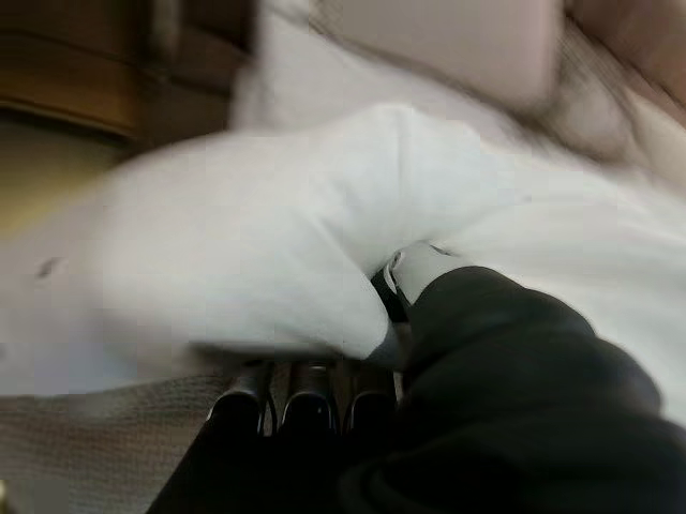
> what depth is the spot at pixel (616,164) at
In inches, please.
Estimated at 33.6 inches.
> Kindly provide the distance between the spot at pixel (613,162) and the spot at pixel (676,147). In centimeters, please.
Approximately 23.3 centimeters.
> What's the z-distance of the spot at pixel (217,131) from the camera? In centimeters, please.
Somewhere near 59.8 centimeters.
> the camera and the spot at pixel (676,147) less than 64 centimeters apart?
no
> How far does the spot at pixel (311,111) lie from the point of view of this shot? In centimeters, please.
Around 43.1 centimeters.
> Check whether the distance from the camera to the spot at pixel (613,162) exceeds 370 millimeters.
yes
